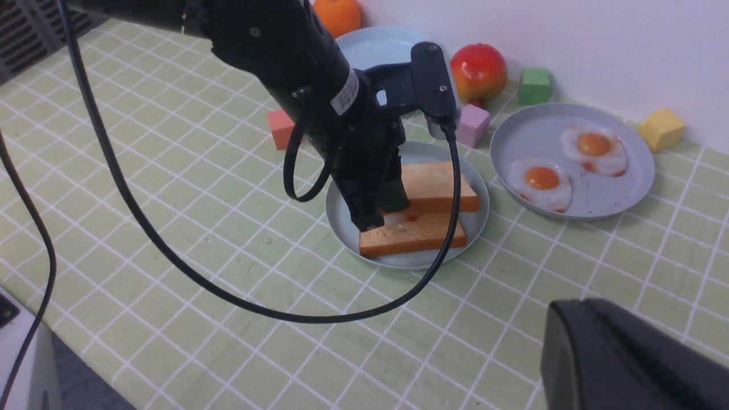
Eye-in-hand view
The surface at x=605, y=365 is 0.393 meters above the table.
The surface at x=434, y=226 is 0.030 meters above the table.
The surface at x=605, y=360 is 0.393 meters above the table.
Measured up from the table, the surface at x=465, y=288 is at 0.000 meters.
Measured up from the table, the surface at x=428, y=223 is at 0.030 meters.
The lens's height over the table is 0.473 meters.
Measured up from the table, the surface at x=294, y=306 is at 0.000 meters.
